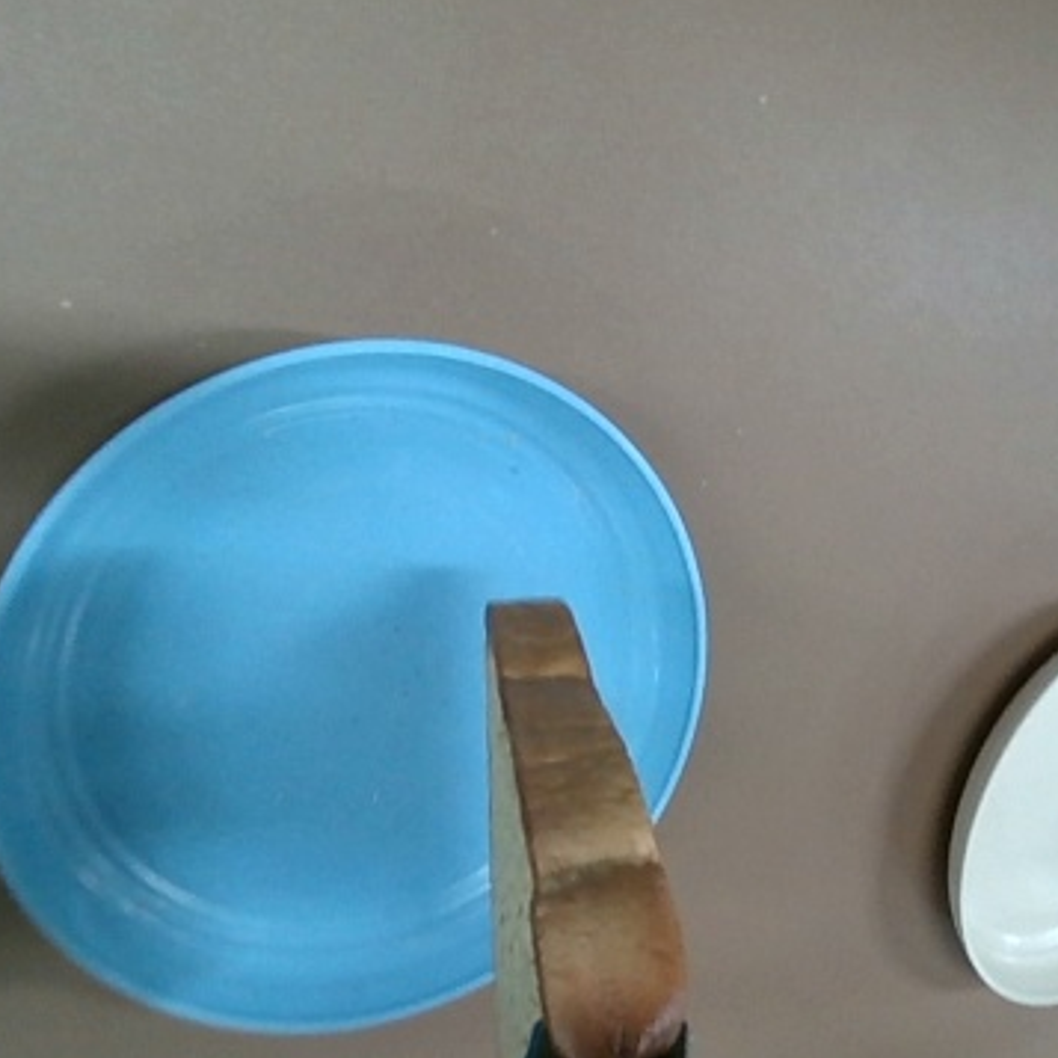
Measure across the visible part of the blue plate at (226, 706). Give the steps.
True size ≈ 19.9 cm
Edges: (59, 945), (598, 416)
Apparent size = √((598 − 59)² + (945 − 416)²) = 755 px
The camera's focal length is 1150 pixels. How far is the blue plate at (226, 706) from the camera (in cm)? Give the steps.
Depth = focal length × true size ÷ apparent size = 1150 × 19.9 ÷ 755 = 30.3 cm
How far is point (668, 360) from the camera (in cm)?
35.5
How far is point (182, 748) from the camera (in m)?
0.304
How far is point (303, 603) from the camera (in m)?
0.310
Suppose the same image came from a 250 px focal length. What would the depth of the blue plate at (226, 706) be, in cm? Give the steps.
Depth = focal length × true size ÷ apparent size = 250 × 19.9 ÷ 755 = 6.6 cm
